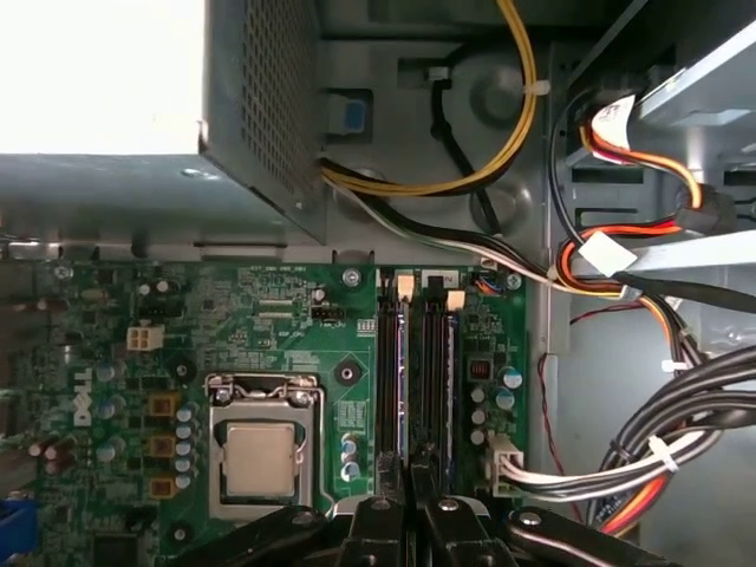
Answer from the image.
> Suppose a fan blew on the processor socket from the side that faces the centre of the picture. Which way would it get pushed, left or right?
Left
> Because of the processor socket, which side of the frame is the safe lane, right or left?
Right
